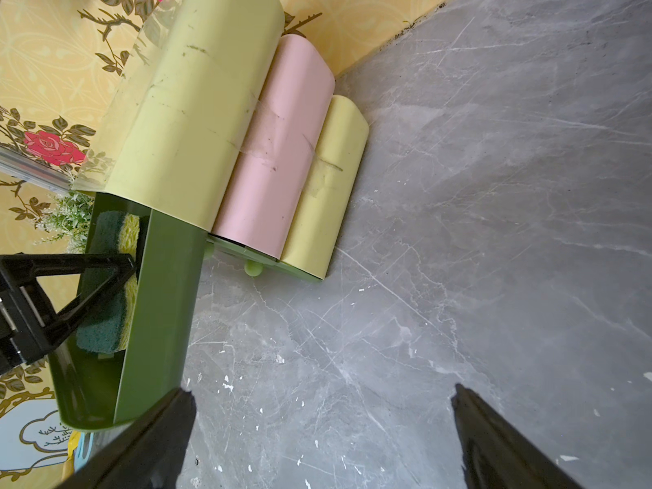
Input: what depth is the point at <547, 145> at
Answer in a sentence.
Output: The distance between the lens and the point at <547, 145> is 0.247 m.
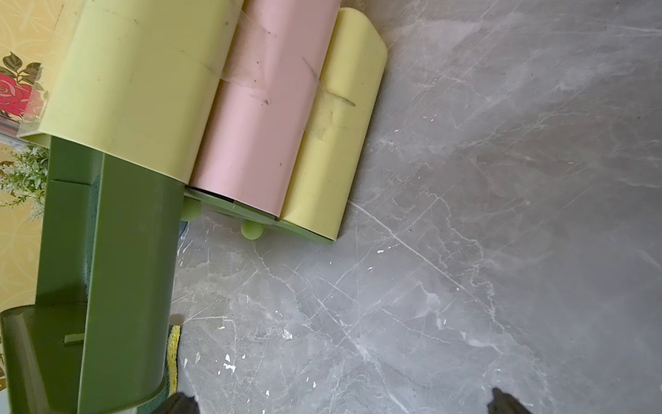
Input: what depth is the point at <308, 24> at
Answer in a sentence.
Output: The distance between the lens and the point at <308, 24> is 0.247 m.
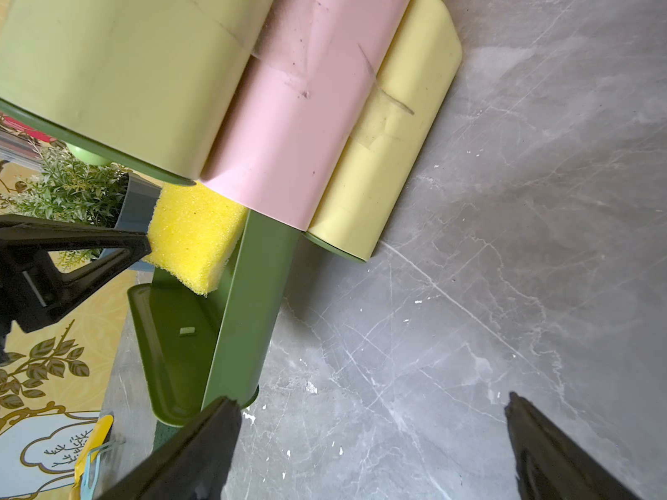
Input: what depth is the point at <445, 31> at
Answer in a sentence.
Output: The distance between the lens and the point at <445, 31> is 0.214 m.
